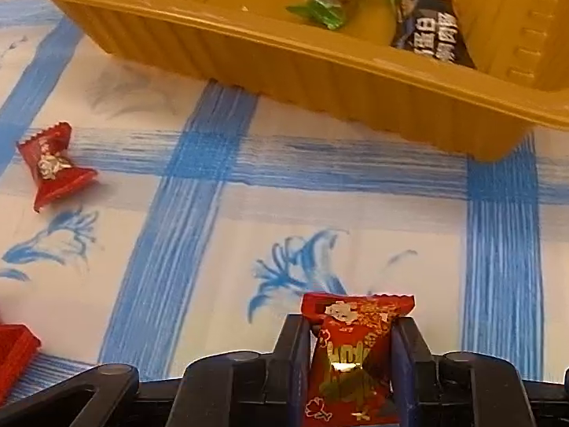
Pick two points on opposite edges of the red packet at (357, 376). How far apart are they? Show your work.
Actual size ≈ 3.2 cm
Edges: (357, 297), (357, 425)
Apparent size = 425 - 297 = 128 px
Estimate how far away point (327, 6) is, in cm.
27.3
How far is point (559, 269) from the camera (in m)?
0.200
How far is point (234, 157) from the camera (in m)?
0.242
